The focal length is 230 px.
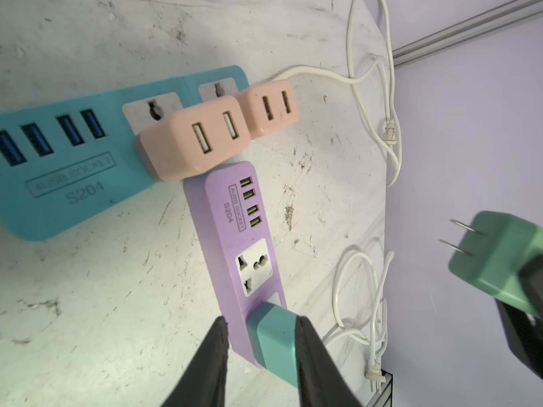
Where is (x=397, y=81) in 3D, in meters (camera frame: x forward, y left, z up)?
(0.593, -0.323, 0.293)

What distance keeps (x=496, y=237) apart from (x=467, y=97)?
1.758 ft

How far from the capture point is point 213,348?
75 mm

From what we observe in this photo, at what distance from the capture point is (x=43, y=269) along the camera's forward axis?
116 millimetres

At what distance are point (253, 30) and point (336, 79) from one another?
16.6 cm

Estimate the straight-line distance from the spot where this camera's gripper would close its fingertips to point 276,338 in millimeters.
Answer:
73

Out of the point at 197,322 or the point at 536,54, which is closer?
the point at 197,322

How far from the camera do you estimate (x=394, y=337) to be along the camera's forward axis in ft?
1.830

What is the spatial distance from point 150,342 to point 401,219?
1.875ft

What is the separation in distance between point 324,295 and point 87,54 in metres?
0.338

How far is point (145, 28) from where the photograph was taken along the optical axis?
15.1 centimetres

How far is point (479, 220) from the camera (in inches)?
5.51

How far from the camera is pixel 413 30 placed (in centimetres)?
52.5

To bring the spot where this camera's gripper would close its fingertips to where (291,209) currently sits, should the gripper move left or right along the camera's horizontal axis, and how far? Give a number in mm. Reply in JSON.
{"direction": "right", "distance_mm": 26}

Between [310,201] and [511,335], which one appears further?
[310,201]

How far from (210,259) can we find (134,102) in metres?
0.112

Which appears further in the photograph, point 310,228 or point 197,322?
point 310,228

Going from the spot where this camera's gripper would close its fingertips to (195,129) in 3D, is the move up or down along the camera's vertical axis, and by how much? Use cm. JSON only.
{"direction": "up", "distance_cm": 7.9}

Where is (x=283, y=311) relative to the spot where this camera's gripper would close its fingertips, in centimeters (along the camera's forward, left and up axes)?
(8.2, -1.2, -2.7)

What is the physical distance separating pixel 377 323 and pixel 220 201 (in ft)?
1.468

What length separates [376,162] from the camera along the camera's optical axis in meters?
0.481

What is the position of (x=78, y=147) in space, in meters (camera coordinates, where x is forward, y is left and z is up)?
(0.103, 0.089, 0.024)

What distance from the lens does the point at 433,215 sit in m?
0.525

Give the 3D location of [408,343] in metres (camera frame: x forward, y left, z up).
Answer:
(0.540, -0.316, -0.302)

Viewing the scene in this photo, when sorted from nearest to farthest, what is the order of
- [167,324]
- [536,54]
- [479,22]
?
[167,324] < [536,54] < [479,22]

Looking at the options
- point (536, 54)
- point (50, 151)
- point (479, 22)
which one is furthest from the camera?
point (479, 22)

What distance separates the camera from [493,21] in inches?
18.40
